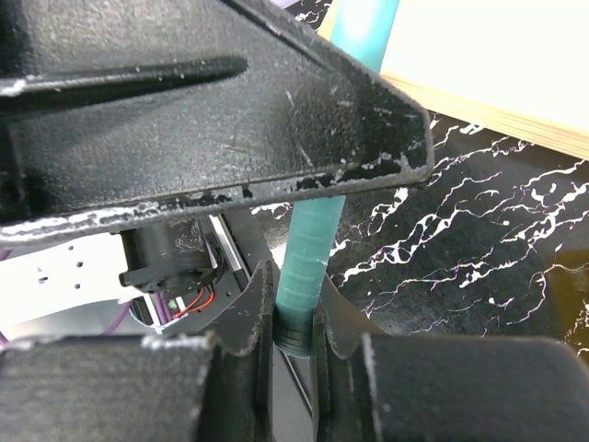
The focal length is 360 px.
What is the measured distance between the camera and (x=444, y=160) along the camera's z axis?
435 mm

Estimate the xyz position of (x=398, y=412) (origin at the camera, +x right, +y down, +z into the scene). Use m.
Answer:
(0.009, 0.016, 0.031)

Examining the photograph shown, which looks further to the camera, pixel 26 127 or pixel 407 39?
pixel 407 39

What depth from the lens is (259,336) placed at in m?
0.078

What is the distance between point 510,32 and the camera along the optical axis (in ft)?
1.485

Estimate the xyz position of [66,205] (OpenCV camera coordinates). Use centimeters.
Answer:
(-3.9, -0.3, 6.0)

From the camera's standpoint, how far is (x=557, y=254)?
1.294 feet

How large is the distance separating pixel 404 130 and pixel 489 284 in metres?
0.397

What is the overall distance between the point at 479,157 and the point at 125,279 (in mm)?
405

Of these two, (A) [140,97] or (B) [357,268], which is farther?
(B) [357,268]

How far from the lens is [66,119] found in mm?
60

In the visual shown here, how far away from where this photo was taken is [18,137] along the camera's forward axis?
60mm

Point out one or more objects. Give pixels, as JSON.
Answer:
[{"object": "thicker ribbed hanger bar", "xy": [318, 249]}]

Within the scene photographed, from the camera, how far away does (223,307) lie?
0.431m

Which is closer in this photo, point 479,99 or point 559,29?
point 479,99

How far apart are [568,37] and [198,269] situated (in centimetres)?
51.6

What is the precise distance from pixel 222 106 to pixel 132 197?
0.022 meters

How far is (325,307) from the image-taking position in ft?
0.320
